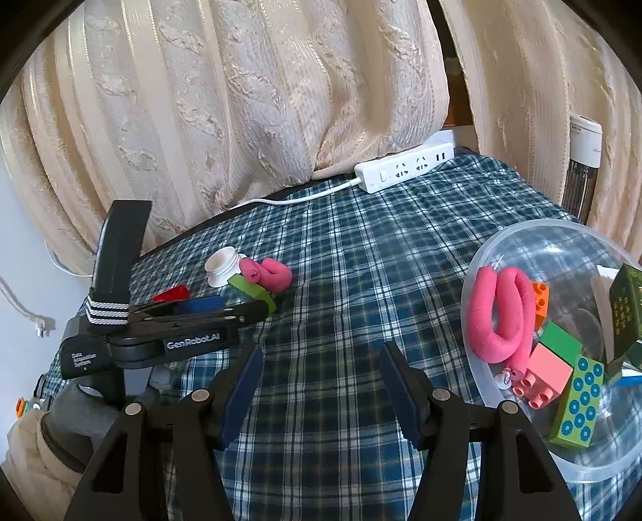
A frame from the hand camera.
Operator: Find the distance between the spot at pixel (259,411) and the camera. Reply in plain English.
Robot: 16.8 cm, roughly.
Operator: For this image, determine the depth of the spot at pixel (400,453). Reply in plain English.
Robot: Somewhere near 11.8 cm.
Operator: Estimate depth: the spot at pixel (131,247). Reply in plain English.
Robot: I'd say 11.2 cm.
Operator: Work out how far the spot at pixel (129,248) is from the camera's viewpoint. Reply in plain English.
Robot: Approximately 11.1 cm.
Operator: How far back from the lens is the spot at pixel (168,189)? Reply in plain English.
Robot: Depth: 44.6 cm.
Operator: At what distance from the camera does the spot at pixel (258,411) appear? Reply in plain English.
Robot: 16.8 cm or so.
Operator: Checking: how far is the spot at pixel (435,241) from my camera right now? Reply in plain English.
Robot: Close to 24.0 cm.
